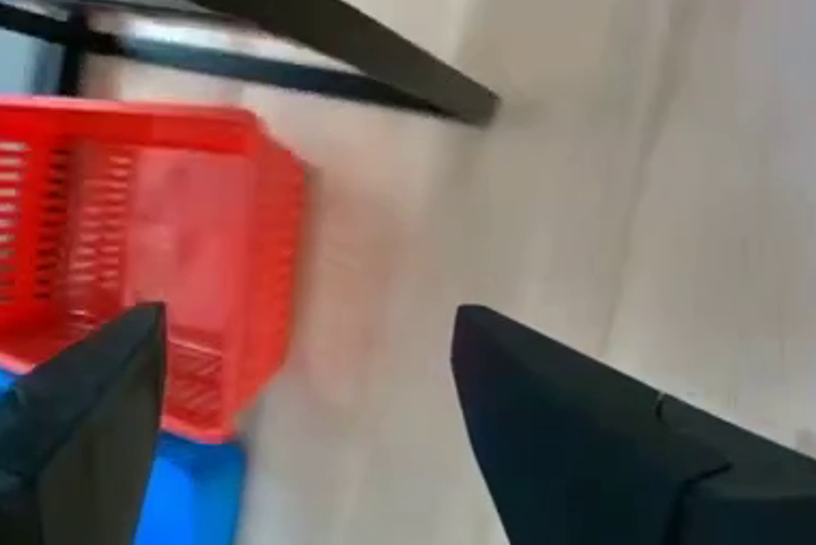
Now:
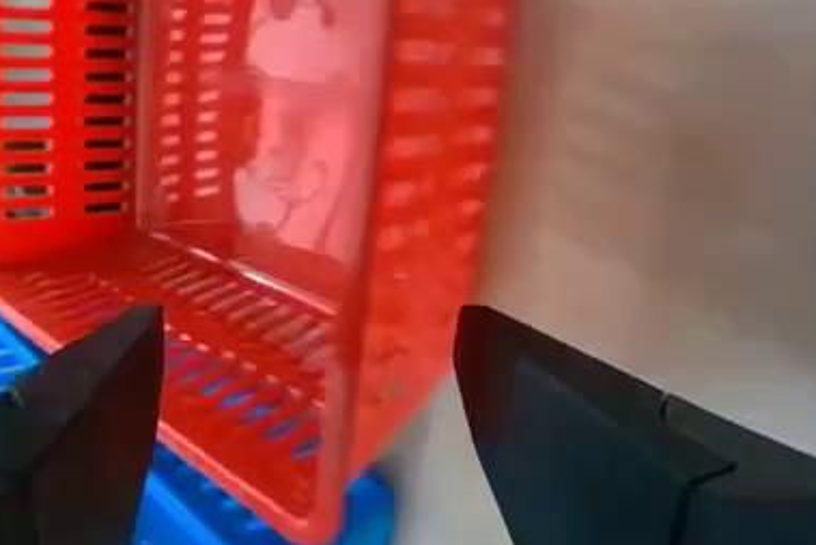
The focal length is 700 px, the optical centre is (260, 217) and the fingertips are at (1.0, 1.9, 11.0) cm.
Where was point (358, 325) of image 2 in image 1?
[244, 337]
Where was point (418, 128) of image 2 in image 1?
[264, 249]
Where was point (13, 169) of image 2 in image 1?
out of view
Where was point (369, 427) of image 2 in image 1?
[245, 390]
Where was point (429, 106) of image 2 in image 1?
[267, 239]
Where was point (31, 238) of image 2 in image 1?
[3, 314]
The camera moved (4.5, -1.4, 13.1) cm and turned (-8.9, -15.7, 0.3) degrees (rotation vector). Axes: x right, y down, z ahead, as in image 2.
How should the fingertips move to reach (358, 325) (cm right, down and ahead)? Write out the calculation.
Same point in image 1: (244, 337)
Lens distortion: small
Corrected for the turn = (244, 337) rotated by (8.9, 15.7, -0.3) degrees = (439, 228)
Disparity in y = 228 - 325 = -97 px
Pixels from centre = 228 - 217 = 11 px
Depth = (focal length * move down - pixels from centre * move ahead) / disparity = (700 * (-1.4) - 11 * 13.1) / (-97) = (-980 - 144.1) / (-97) = -1124.1 / (-97) = 11.6 cm
Right of the camera = (x - centre x) * depth / focal length = (358 - 260) * 11.6 / 700 = 1.6 cm
Down from the camera = (y - centre y) * depth / focal length = (325 - 217) * 11.6 / 700 = 1.8 cm
Offset = (right, down, depth) - fingertips = (1.6, 1.8, 11.6) - (1.0, 1.9, 11.0) = (0.6, -0.1, 0.6) cm
Between the fingers? maybe
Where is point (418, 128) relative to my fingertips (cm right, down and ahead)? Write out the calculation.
Same point in image 1: (264, 249)
Lens distortion: small
Corrected for the turn = (264, 249) rotated by (8.9, 15.7, -0.3) degrees = (462, 138)
Disparity in x = 462 - 418 = 44 px
Pixels from centre = 462 - 260 = 202 px
Depth = (focal length * move right - pixels from centre * move ahead) / disparity = (700 * 4.5 - 202 * 13.1) / 44 = (3150 - 2646.2) / 44 = 503.8 / 44 = 11.5 cm
Right of the camera = (x - centre x) * depth / focal length = (418 - 260) * 11.5 / 700 = 2.6 cm
Down from the camera = (y - centre y) * depth / focal length = (128 - 217) * 11.5 / 700 = -1.5 cm
Offset = (right, down, depth) - fingertips = (2.6, -1.5, 11.5) - (1.0, 1.9, 11.0) = (1.6, -3.4, 0.5) cm
Between the fingers? no
